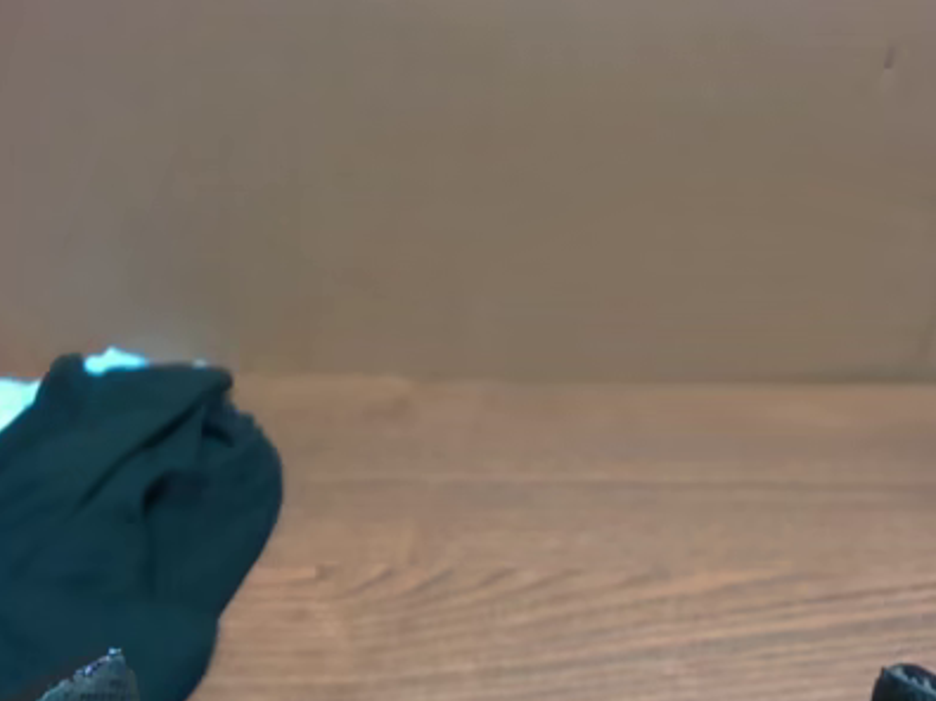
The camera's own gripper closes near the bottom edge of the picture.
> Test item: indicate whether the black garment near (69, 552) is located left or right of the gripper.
left
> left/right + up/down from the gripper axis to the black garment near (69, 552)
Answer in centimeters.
left 21.1, then down 14.7
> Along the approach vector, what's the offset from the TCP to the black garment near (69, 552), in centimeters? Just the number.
23.1
